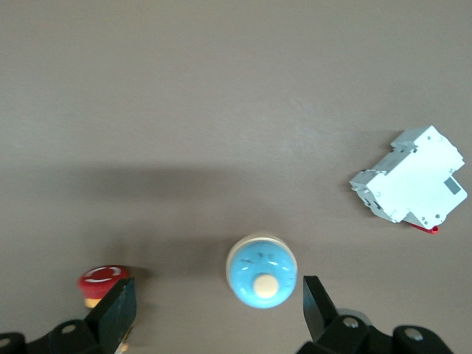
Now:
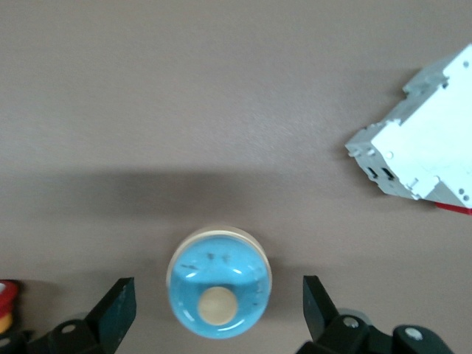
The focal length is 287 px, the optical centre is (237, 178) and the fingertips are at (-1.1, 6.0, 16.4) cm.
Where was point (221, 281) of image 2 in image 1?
[268, 271]
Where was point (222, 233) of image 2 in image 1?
[266, 239]
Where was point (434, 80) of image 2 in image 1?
[409, 145]
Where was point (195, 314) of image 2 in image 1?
[251, 291]
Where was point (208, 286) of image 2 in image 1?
[259, 273]
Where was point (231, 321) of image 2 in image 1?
[274, 296]
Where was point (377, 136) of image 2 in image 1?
[370, 181]
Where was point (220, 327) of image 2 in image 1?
[268, 299]
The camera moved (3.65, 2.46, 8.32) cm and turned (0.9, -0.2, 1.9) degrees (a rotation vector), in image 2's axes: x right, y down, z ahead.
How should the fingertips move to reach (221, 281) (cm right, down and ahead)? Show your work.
Same point in image 1: (268, 271)
Lens distortion: small
With the camera's turn undone = (268, 271) rotated by (-0.9, 0.2, -1.9) degrees = (272, 275)
Disparity in x = 272 - 221 = 51 px
Pixels from centre = 272 - 237 = 35 px
Depth = (focal length · move right - pixels from centre · move ahead) / disparity = (287 · 3.65 - 35 · 8.32) / 51 = (1047.55 - 291.2) / 51 = 756.35 / 51 = 14.8 cm
Right of the camera = (x - centre x) · depth / focal length = (221 - 237) · 14.8 / 287 = -0.8 cm
Down from the camera = (y - centre y) · depth / focal length = (281 - 178) · 14.8 / 287 = 5.3 cm
From the fingertips = (right, down, depth) - fingertips = (-0.8, 5.3, 14.8) - (-1.1, 6.0, 16.4) = (0.3, -0.7, -1.6) cm
Between the fingers? yes
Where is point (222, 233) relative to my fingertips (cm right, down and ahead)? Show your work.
Same point in image 1: (266, 239)
Lens distortion: small
With the camera's turn undone = (266, 239) rotated by (-0.9, 0.2, -1.9) degrees = (269, 243)
Disparity in x = 269 - 222 = 47 px
Pixels from centre = 269 - 237 = 32 px
Depth = (focal length · move right - pixels from centre · move ahead) / disparity = (287 · 3.65 - 32 · 8.32) / 47 = (1047.55 - 266.24) / 47 = 781.31 / 47 = 16.6 cm
Right of the camera = (x - centre x) · depth / focal length = (222 - 237) · 16.6 / 287 = -0.9 cm
Down from the camera = (y - centre y) · depth / focal length = (233 - 178) · 16.6 / 287 = 3.2 cm
From the fingertips = (right, down, depth) - fingertips = (-0.9, 3.2, 16.6) - (-1.1, 6.0, 16.4) = (0.2, -2.8, 0.2) cm
Between the fingers? no
